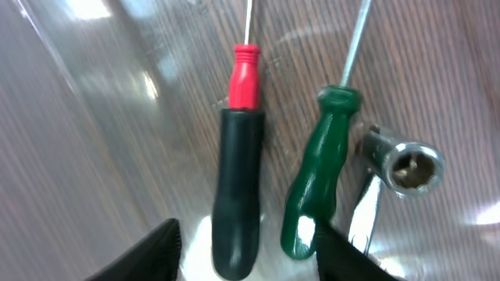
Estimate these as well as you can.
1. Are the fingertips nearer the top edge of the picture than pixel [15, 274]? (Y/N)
Y
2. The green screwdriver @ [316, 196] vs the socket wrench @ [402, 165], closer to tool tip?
the green screwdriver
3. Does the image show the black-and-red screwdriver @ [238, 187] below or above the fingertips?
above
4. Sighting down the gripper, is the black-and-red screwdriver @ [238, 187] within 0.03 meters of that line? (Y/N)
Y
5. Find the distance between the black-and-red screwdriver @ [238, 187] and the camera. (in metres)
0.091 meters
